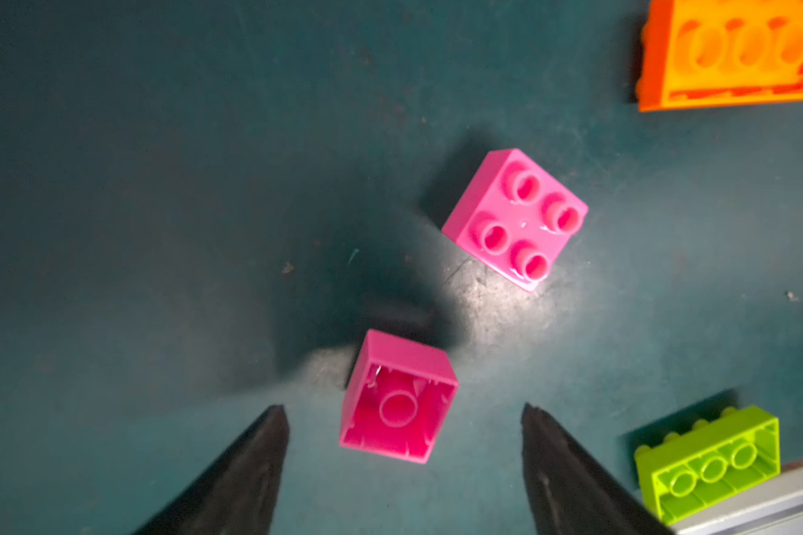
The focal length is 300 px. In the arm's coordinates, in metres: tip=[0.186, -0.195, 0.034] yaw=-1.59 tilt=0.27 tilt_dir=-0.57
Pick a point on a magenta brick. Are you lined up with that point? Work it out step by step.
Magenta brick: pixel (397, 400)
Going straight down, the gripper lands at: (406, 419)
Offset right in the image: about -0.002 m
Offset up in the image: about 0.004 m
Image right, in the arm's axes = (cos(yaw), sin(yaw)) = (cos(-1.59), sin(-1.59)) = (-0.019, -1.000)
Image up, in the arm's axes = (-sin(yaw), cos(yaw)) = (1.000, -0.019)
Move = offset right * image right + offset up * image up = -0.002 * (-0.019, -1.000) + 0.004 * (1.000, -0.019) = (0.004, 0.002) m
Target = tip + move = (0.186, -0.195) + (0.004, 0.002) = (0.190, -0.193) m
Distance to move = sqrt(0.004^2 + 0.002^2) = 0.004 m
Lined up (within 0.02 m)? 0.004 < 0.02, so yes
